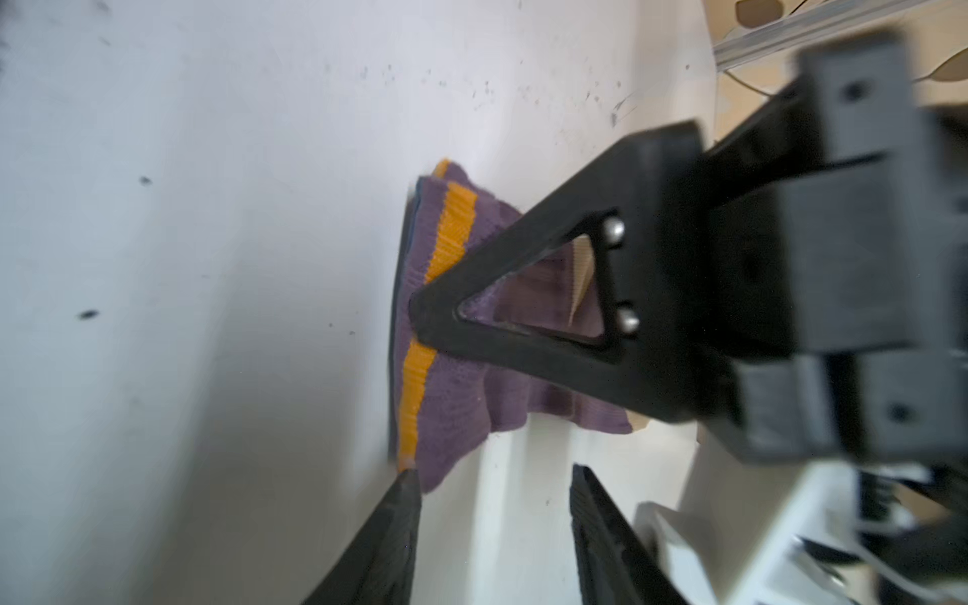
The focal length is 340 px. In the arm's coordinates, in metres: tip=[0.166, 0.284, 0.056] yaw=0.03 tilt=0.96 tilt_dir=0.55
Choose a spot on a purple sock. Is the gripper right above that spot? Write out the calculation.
Purple sock: pixel (455, 399)
Spot straight below the gripper: (416, 450)
Gap right in the picture ≈ 0.011 m
Gap up in the picture ≈ 0.015 m
Picture right, in the arm's axes = (cos(yaw), sin(yaw)) = (cos(0.03), sin(0.03)) = (1.000, 0.030)
Picture up, in the arm's axes = (-sin(yaw), cos(yaw)) = (-0.030, 1.000)
Move = gap right · picture right + gap up · picture up = 0.011 · (1.000, 0.030) + 0.015 · (-0.030, 1.000) = (0.011, 0.015) m
Target = tip + move = (0.166, 0.284) + (0.011, 0.015) = (0.177, 0.299) m
Length of the move = √(0.011² + 0.015²) = 0.019 m
Lined up (within 0.02 m)? 0.019 < 0.02, so yes
